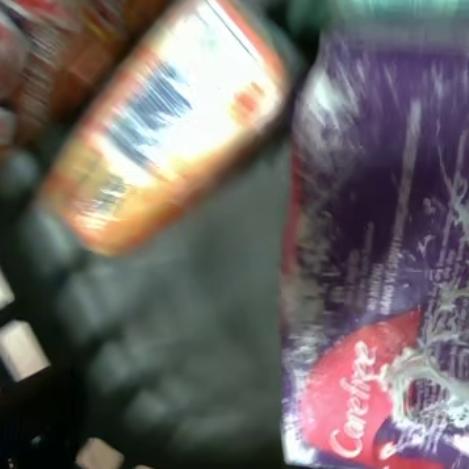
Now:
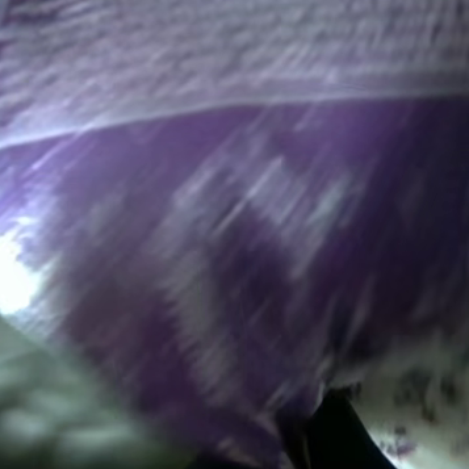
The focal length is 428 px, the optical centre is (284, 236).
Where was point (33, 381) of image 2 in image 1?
[172, 367]
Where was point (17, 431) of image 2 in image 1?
[146, 411]
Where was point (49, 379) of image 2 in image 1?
[184, 367]
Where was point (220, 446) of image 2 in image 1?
on the gripper
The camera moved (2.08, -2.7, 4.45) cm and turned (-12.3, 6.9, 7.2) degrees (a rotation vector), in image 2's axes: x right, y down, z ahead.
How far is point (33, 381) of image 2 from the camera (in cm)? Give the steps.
In image 1: (172, 367)
Lens distortion: small
Without the rotation = (172, 367) rotated by (12.3, -6.9, -7.2) degrees = (133, 290)
Disparity in x = 133 − 33 = 100 px
Pixels from centre = 133 − 284 = -151 px
Depth = (focal length × move right − pixels from centre × move ahead) / disparity = (428 × 2.08 − (-151) × 4.45) / 100 = (890.24 − (-671.95)) / 100 = 1562.19 / 100 = 15.6 cm
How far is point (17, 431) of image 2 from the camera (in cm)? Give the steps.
In image 1: (146, 411)
Lens distortion: small
Without the rotation = (146, 411) rotated by (12.3, -6.9, -7.2) degrees = (115, 334)
Disparity in x = 115 − 17 = 98 px
Pixels from centre = 115 − 284 = -169 px
Depth = (focal length × move right − pixels from centre × move ahead) / disparity = (428 × 2.08 − (-169) × 4.45) / 98 = (890.24 − (-752.05)) / 98 = 1642.29 / 98 = 16.8 cm
